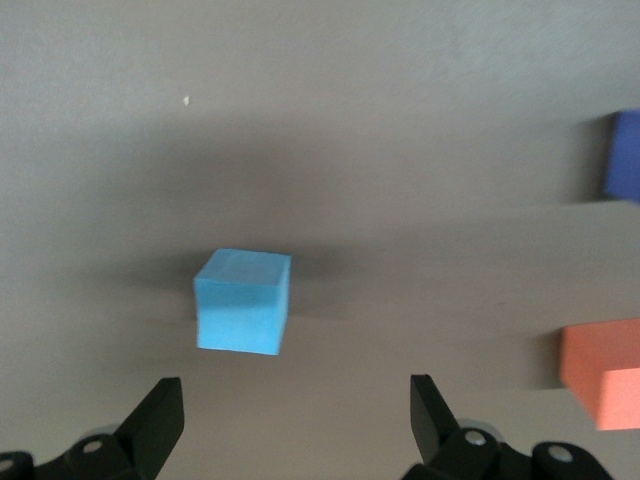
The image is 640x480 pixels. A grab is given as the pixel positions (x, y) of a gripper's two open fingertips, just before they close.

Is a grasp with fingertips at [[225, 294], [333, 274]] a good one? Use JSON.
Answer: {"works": false, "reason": "finger_hits_object"}

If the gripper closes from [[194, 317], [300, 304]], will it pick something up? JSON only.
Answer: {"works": true}

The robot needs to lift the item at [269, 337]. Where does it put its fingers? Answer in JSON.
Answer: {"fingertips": [[189, 279], [301, 312]]}

